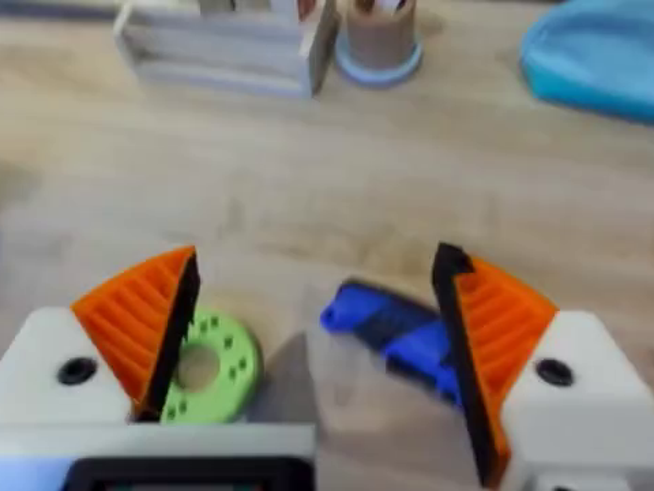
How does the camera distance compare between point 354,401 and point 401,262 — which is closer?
point 354,401

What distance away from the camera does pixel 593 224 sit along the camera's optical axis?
397mm

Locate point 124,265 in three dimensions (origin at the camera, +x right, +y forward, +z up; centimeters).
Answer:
(-16.4, 39.7, -1.6)

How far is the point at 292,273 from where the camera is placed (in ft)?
1.28

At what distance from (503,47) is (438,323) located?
0.957 feet

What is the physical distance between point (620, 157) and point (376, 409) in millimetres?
288

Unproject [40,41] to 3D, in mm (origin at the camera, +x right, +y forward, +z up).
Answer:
(-300, 504, 213)

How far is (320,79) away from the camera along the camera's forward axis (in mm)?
462

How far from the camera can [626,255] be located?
0.39 m

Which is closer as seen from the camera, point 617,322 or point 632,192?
point 617,322

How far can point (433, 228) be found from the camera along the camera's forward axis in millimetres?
401

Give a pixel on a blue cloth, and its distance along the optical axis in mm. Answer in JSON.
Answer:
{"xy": [639, 62], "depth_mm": 400}

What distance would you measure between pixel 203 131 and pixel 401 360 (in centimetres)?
26.7

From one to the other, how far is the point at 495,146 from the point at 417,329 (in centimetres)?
19.0

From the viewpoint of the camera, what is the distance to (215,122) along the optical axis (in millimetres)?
452

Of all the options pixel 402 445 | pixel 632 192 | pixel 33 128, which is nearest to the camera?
pixel 402 445

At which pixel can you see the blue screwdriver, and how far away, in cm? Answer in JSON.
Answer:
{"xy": [393, 340], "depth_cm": 33.2}

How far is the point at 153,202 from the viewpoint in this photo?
42.0 cm

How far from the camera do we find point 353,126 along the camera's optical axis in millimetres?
444
